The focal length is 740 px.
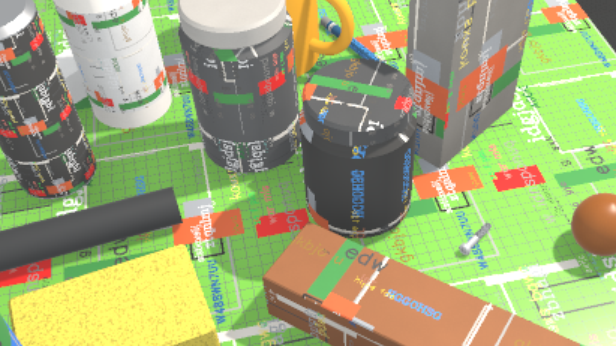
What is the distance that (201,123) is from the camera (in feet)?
1.676

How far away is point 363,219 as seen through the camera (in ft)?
1.512

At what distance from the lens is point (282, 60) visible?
47.1 cm

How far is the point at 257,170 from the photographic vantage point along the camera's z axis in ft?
1.704

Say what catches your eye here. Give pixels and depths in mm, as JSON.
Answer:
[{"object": "ball", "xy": [604, 223], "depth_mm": 434}, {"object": "box", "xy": [433, 337], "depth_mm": 382}]

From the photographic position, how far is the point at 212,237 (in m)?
0.490

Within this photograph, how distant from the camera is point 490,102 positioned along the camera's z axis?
529 millimetres

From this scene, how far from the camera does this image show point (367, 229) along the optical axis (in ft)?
1.537
